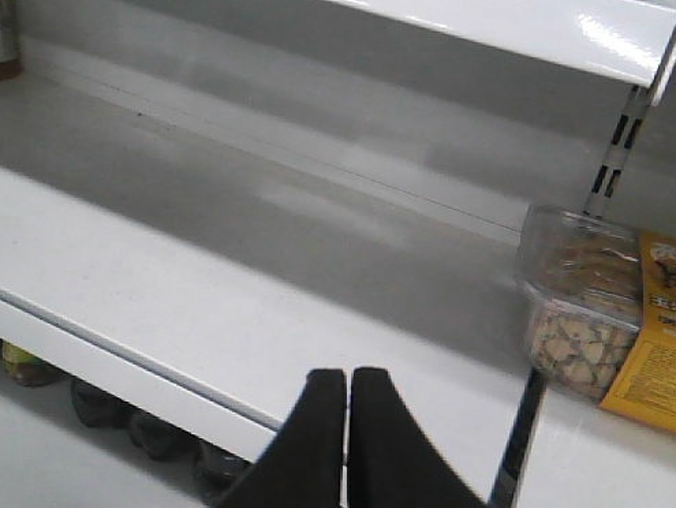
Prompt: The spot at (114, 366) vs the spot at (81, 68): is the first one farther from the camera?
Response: no

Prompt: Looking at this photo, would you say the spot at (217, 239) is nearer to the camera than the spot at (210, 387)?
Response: no

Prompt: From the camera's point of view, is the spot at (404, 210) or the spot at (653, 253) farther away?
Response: the spot at (404, 210)

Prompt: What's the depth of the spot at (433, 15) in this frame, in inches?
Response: around 10.8 inches

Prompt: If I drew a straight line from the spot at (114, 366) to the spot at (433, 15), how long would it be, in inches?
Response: around 13.2 inches

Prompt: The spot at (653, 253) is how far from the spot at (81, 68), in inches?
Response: around 27.4 inches

